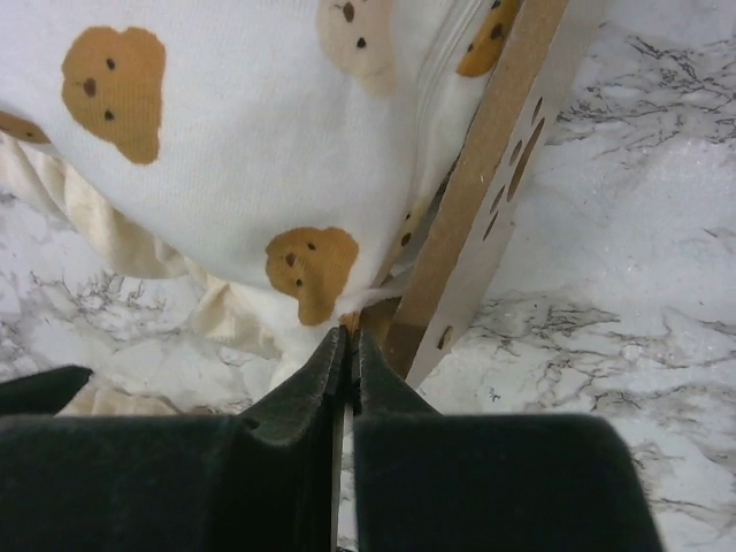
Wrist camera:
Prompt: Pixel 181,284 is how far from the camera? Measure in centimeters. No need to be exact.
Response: 40 centimeters

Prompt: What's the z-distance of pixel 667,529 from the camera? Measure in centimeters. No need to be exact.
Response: 27 centimeters

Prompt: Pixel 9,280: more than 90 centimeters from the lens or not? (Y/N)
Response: N

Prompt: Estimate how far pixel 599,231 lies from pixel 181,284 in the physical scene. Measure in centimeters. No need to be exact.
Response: 33 centimeters

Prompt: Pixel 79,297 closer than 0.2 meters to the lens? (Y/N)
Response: N

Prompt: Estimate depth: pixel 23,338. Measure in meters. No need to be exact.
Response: 0.51 meters

